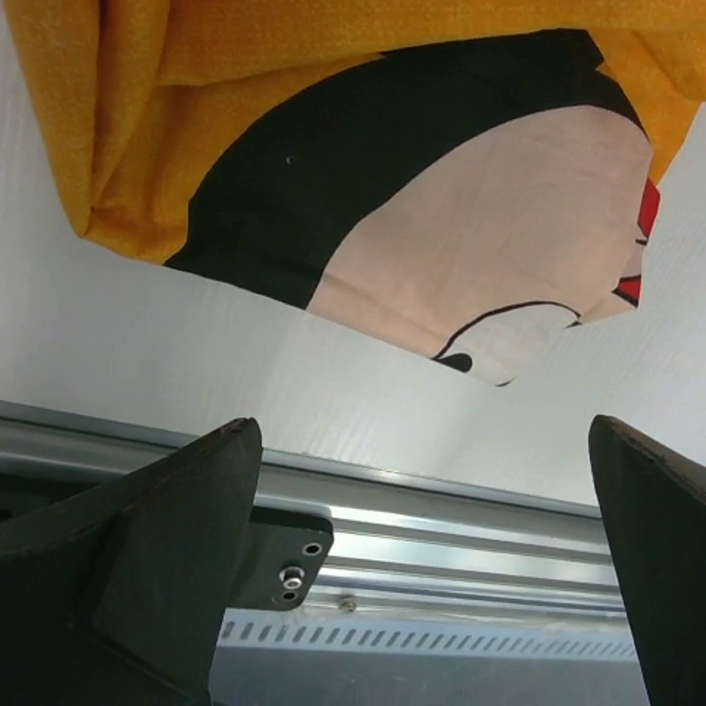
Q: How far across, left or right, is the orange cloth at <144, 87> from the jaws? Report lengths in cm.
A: left by 7.5
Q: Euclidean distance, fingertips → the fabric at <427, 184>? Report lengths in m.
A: 0.078
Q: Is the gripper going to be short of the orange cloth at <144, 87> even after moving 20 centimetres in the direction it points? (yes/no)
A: no
